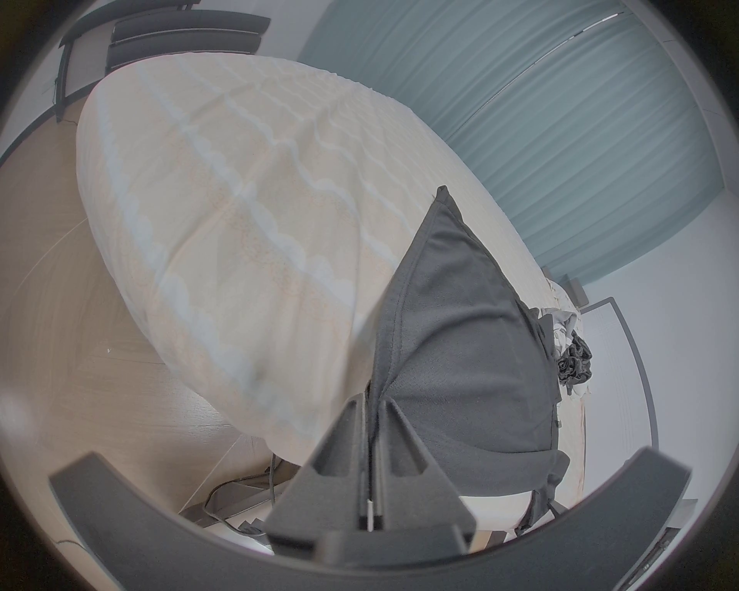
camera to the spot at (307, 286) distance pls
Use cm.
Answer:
12.7
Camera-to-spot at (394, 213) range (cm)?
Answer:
23.2
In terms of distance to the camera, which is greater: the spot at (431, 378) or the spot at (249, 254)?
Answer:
spot at (431, 378)
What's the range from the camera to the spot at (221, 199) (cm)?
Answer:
11.2
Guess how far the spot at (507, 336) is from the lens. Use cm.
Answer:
25.6
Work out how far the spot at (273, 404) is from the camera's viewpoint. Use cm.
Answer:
9.5
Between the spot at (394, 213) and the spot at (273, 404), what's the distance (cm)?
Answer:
22.7
